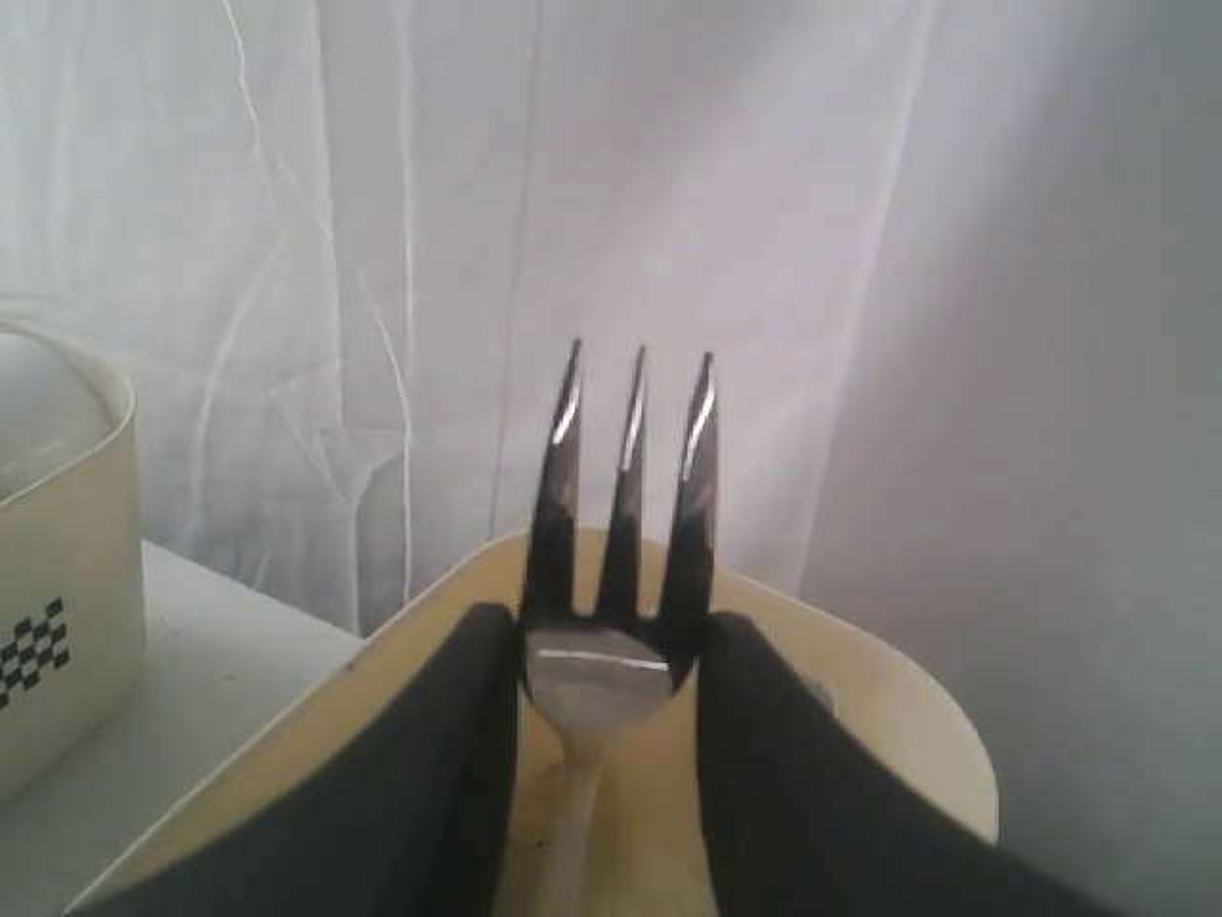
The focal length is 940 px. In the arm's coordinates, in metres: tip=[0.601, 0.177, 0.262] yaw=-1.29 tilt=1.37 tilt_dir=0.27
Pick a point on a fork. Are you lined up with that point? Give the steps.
Fork: pixel (604, 667)
Spot straight below the gripper: (604, 669)
Error right in the image ≈ -0.001 m
Error up in the image ≈ -0.006 m
Image right, in the arm's axes = (cos(yaw), sin(yaw)) = (cos(-1.29), sin(-1.29)) = (0.277, -0.961)
Image up, in the arm's axes = (-sin(yaw), cos(yaw)) = (0.961, 0.277)
Move = error right * image right + error up * image up = -0.001 * (0.277, -0.961) + (-0.006) * (0.961, 0.277) = (-0.006, -0.001) m
New position = tip + move = (0.601, 0.177) + (-0.006, -0.001) = (0.595, 0.176) m
Length of the move = sqrt((-0.006)^2 + (-0.001)^2) = 0.006 m
Lined up (within 0.02 m)? 0.006 < 0.02, so yes
